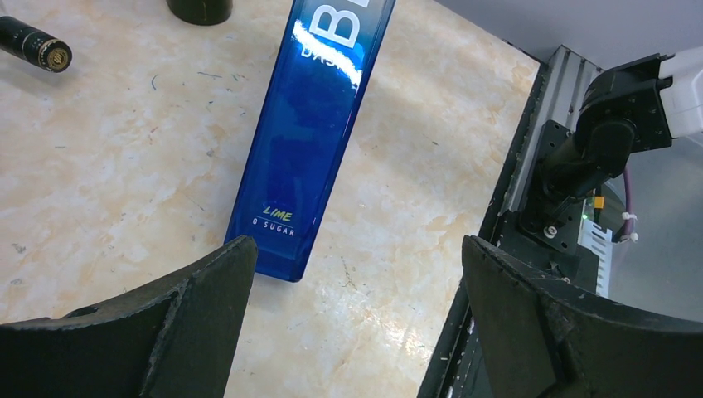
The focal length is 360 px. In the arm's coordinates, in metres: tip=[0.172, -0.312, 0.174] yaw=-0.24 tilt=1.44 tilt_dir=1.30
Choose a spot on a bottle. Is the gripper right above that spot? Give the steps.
Bottle: at (335, 28)
Spot straight below the gripper: (311, 331)
Gap right in the image ≈ -0.015 m, ignoring height (the point only appears right of the landing spot because of the viewpoint)
Gap up in the image ≈ 0.142 m
Image right, in the arm's axes = (cos(yaw), sin(yaw)) = (cos(-0.24), sin(-0.24)) = (0.971, -0.238)
Image up, in the arm's axes = (-sin(yaw), cos(yaw)) = (0.238, 0.971)
Move = gap right × image right + gap up × image up = -0.015 × (0.971, -0.238) + 0.142 × (0.238, 0.971) = (0.019, 0.141) m
Goal = tip + move = (0.172, -0.312) + (0.019, 0.141) = (0.191, -0.171) m
Distance to move = √(0.019² + 0.141²) = 0.142 m
Lined up (within 0.02 m)? 0.142 ≥ 0.02, so no
